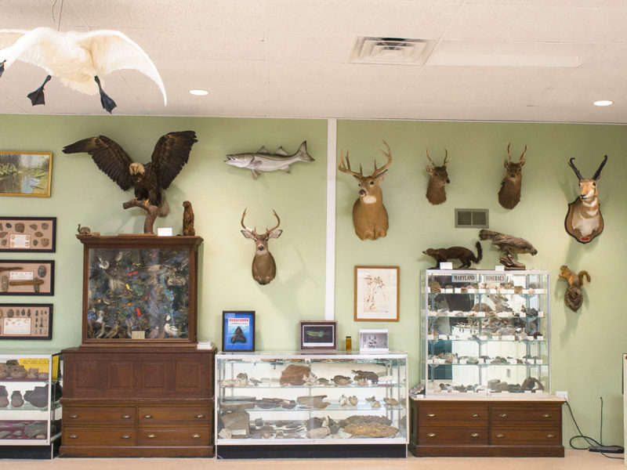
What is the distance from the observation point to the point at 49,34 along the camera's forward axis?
289 centimetres

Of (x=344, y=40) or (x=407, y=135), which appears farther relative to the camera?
(x=407, y=135)

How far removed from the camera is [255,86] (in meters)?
5.09

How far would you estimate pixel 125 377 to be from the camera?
5.52 meters

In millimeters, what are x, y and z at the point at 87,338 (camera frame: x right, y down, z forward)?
(-2052, 943, 5598)

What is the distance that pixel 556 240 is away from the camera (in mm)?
6148

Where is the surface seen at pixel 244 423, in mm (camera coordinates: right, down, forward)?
(-620, 1686, 5516)

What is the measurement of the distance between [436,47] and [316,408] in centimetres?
328

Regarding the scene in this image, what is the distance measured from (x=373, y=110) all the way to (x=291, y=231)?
1.40 meters

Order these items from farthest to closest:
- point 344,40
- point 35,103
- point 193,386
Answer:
point 193,386 > point 344,40 > point 35,103

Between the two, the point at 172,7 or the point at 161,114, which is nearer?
the point at 172,7

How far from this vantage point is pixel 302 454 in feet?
18.1

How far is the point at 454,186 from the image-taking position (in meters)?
6.14

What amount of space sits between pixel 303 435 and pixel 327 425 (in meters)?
0.23

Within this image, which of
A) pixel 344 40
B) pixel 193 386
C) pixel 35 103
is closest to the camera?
pixel 35 103

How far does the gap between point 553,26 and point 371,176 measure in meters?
2.33

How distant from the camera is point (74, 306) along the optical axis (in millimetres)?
5906

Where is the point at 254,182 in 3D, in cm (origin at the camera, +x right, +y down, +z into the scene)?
(-58, -51, 606)

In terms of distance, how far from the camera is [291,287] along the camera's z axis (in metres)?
6.02

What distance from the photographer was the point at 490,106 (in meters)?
5.66

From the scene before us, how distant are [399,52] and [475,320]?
2.74 m

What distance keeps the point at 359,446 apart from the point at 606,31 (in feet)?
12.7

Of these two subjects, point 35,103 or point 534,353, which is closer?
point 35,103
